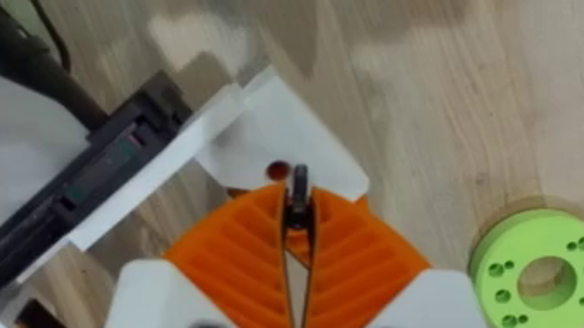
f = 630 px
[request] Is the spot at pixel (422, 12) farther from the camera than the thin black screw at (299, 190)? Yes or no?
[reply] Yes.
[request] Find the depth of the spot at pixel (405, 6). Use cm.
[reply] 36.7 cm.
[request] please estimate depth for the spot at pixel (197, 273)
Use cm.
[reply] 15.6 cm.
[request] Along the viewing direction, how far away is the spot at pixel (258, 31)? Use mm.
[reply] 369 mm.
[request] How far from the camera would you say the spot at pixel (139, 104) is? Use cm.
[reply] 19.4 cm.
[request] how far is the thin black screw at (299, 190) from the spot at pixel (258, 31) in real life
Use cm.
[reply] 20.7 cm.
